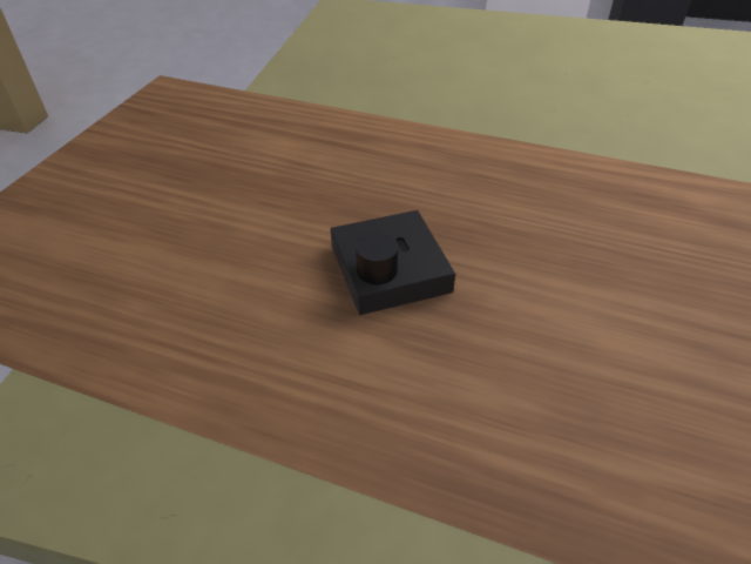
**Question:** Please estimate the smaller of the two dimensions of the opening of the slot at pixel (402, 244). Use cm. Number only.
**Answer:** 0.7

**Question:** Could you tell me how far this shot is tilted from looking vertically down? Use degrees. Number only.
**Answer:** 45

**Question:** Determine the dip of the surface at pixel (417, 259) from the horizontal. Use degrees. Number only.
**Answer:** 0

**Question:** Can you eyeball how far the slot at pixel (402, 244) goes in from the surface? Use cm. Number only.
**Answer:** 0.3

